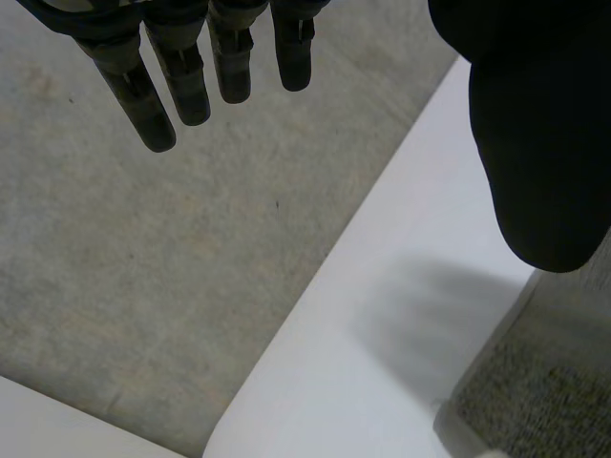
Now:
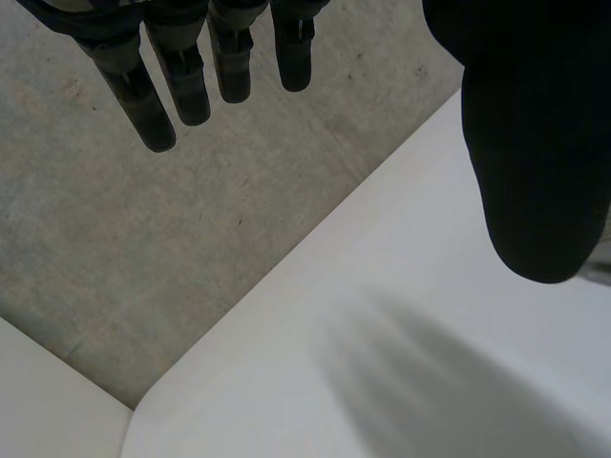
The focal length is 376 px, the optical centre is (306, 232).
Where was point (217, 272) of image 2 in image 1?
[262, 272]
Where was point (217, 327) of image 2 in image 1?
[277, 340]
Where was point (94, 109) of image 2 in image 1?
[71, 100]
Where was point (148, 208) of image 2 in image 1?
[163, 210]
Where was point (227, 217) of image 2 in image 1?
[261, 201]
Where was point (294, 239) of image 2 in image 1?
[346, 212]
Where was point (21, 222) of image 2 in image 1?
[14, 260]
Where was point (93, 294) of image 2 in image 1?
[120, 330]
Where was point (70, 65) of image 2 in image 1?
[28, 51]
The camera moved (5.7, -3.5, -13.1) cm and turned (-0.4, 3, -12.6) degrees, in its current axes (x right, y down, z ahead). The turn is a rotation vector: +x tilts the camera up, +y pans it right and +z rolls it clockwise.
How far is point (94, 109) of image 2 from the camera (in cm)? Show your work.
In image 1: (71, 100)
Lens distortion: small
Corrected for the turn = (71, 100) rotated by (0.4, -3, 12.6) degrees = (79, 41)
Shift in y = 41 - 109 = -68 px
Pixels from centre = 41 - 232 = -191 px
Depth = (focal length * move down - pixels from centre * move ahead) / shift = (376 * (-3.5) - (-191) * (-13.1)) / (-68) = (-1316 - 2502.1) / (-68) = -3818.1 / (-68) = 56.1 cm
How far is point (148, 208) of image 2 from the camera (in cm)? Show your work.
In image 1: (163, 210)
Lens distortion: small
Corrected for the turn = (163, 210) rotated by (0.4, -3, 12.6) degrees = (149, 173)
Shift in y = 173 - 208 = -35 px
Pixels from centre = 173 - 232 = -59 px
Depth = (focal length * move down - pixels from centre * move ahead) / shift = (376 * (-3.5) - (-59) * (-13.1)) / (-35) = (-1316 - 772.9) / (-35) = -2088.9 / (-35) = 59.7 cm
